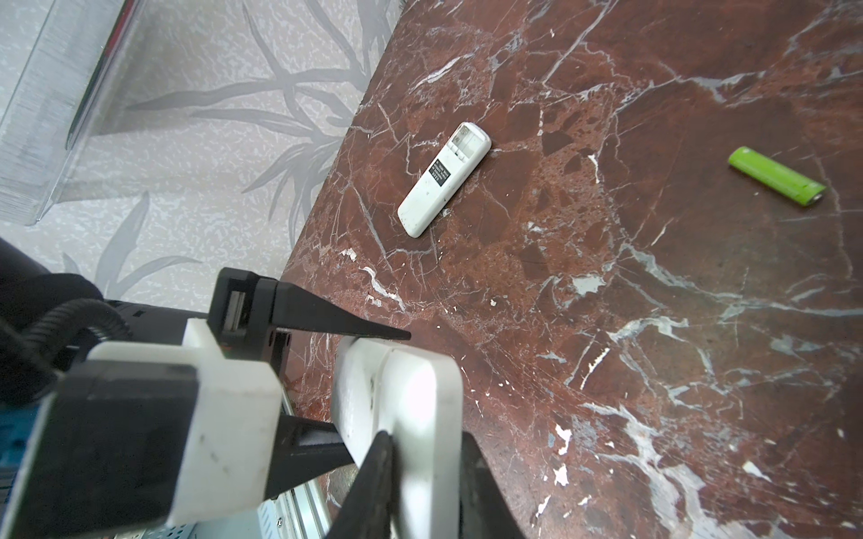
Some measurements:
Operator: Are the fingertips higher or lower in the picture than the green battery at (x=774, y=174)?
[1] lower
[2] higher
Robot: [1]
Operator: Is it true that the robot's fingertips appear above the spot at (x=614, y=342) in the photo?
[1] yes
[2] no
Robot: [2]
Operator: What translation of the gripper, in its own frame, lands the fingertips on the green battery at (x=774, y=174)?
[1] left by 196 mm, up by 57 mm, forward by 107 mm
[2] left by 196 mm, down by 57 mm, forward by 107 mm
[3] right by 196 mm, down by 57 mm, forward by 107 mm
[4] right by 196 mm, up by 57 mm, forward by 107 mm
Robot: [4]
